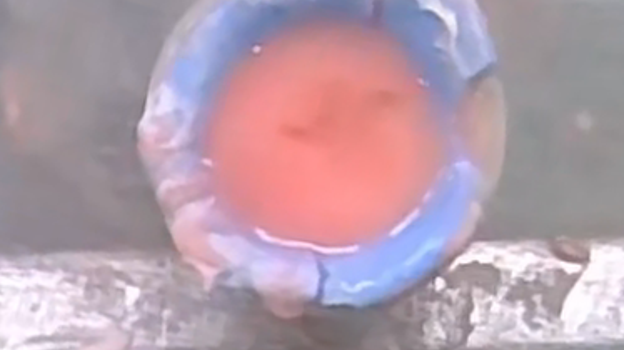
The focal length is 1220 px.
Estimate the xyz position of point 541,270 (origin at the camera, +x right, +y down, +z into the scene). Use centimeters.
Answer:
(3.7, 1.5, 19.5)

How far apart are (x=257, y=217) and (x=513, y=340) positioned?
0.175 feet

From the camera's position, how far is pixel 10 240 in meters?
0.187

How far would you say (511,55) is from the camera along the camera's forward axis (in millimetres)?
195

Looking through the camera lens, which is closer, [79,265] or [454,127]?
[454,127]

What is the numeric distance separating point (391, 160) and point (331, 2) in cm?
2.3

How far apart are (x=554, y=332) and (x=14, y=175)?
0.285 feet

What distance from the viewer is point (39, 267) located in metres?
0.187

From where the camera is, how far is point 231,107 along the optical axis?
0.161 m

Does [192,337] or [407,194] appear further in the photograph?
[192,337]

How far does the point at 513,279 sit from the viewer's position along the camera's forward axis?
0.636 feet

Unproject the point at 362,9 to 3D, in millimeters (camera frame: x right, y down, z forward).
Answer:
(7, -22, 158)

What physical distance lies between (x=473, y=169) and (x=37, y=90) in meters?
0.069

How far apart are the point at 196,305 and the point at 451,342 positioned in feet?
0.130

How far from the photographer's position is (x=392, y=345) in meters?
0.188

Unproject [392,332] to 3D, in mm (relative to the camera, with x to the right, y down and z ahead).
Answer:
(12, 24, 188)

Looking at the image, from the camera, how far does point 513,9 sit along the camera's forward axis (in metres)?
0.194

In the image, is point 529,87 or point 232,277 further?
point 529,87

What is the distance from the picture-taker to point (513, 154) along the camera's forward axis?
195mm

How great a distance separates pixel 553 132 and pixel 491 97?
0.124 ft

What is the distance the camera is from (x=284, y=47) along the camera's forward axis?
163 mm
